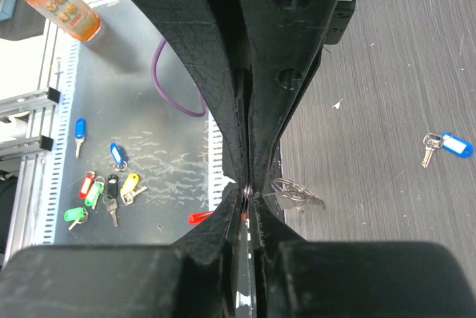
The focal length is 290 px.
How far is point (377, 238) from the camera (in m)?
0.409
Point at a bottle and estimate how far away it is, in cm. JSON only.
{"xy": [76, 25], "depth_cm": 62.0}
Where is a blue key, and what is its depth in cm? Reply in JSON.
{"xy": [454, 145], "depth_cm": 40.5}
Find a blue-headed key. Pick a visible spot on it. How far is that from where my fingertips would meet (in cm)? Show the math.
Where the fingertips would meet: at (244, 196), depth ≈ 14.9 cm
Blue-headed key: at (80, 124), depth ≈ 61.0 cm
Forward = object depth − fingertip depth = 61.0 − 14.9 = 46.1 cm
Right of the fingertips ≈ -36.0 cm
Down from the fingertips ≈ -9.8 cm
Distance = √(forward² + right² + down²) = √(46.1² + (-36.0)² + (-9.8)²) = 59.3 cm
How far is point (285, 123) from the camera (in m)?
0.120
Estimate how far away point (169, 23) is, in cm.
7.6
